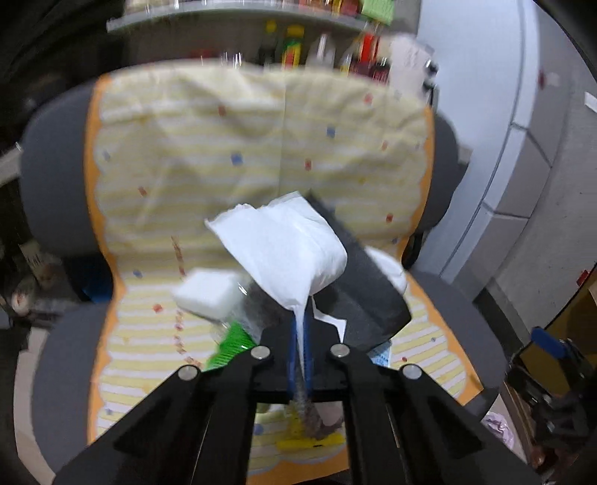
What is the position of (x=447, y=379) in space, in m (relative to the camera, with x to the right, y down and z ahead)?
(0.239, 0.203, 0.268)

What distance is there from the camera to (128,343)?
10.06 inches

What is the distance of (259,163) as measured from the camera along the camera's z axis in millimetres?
291

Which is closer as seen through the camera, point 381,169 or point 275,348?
point 275,348

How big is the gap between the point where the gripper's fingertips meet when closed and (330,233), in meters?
0.058

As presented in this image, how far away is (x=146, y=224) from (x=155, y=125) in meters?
0.146

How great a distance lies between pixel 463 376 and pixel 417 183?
36.1 cm

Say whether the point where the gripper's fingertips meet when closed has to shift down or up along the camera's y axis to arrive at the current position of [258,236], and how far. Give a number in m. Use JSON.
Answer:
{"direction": "up", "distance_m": 0.044}

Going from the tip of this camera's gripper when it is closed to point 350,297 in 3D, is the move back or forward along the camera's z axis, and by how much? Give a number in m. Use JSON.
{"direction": "forward", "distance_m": 0.072}

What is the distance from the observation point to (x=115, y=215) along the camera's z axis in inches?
10.37

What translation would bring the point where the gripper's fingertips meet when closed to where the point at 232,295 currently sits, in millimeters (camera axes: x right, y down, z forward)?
(-89, 25, 175)

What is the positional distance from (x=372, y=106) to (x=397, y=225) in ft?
0.749

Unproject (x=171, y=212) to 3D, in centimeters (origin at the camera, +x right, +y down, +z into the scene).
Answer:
(-18.2, -5.8, 29.4)

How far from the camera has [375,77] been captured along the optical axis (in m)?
0.447

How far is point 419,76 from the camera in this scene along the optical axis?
47.5 centimetres

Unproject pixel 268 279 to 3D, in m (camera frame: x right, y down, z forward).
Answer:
(-0.015, 0.014, 0.118)

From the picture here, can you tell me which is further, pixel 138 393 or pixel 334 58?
pixel 334 58

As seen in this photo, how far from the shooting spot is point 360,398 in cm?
5.5

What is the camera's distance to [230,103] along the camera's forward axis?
0.249m

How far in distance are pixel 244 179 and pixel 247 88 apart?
131mm

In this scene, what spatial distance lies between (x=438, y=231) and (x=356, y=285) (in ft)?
2.161

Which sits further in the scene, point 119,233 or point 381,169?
point 381,169

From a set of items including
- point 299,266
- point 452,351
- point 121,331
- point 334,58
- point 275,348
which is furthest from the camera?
point 334,58

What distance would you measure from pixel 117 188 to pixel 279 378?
0.337 m

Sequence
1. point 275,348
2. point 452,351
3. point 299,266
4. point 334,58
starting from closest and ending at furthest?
point 275,348, point 299,266, point 452,351, point 334,58

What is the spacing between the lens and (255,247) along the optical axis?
129mm

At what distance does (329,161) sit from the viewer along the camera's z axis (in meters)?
0.314
